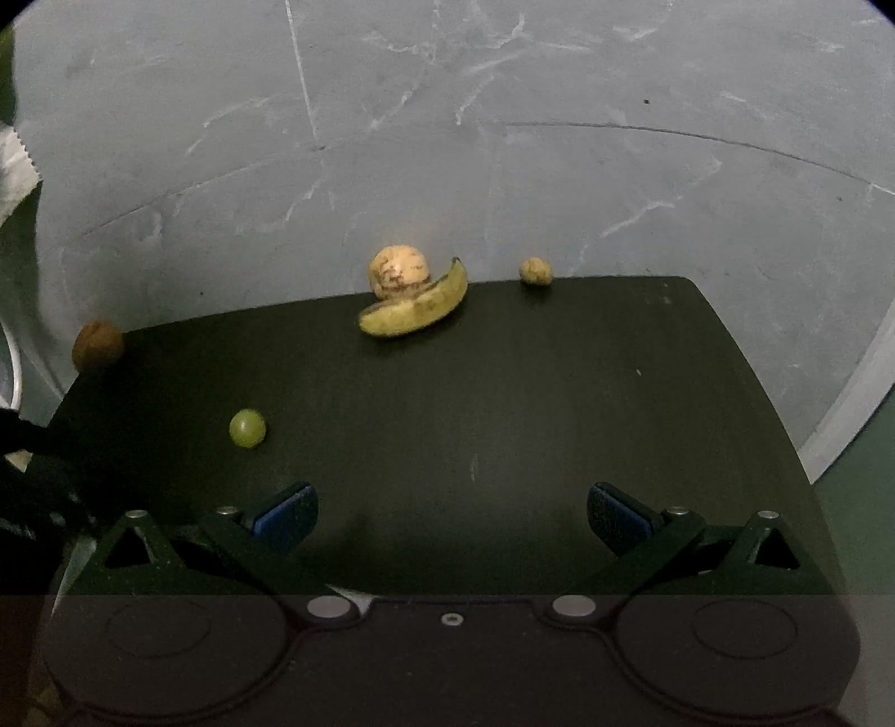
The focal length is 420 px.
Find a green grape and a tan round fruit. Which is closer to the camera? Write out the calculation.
Green grape: at (246, 428), depth: about 26.6 cm
Tan round fruit: at (399, 268), depth: about 34.8 cm
Comparison: 26.6 < 34.8
Closer: green grape
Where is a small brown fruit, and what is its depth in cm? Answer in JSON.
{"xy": [98, 347], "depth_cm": 34.4}
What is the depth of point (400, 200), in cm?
34.8
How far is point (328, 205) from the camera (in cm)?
34.7
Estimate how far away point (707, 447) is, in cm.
25.1
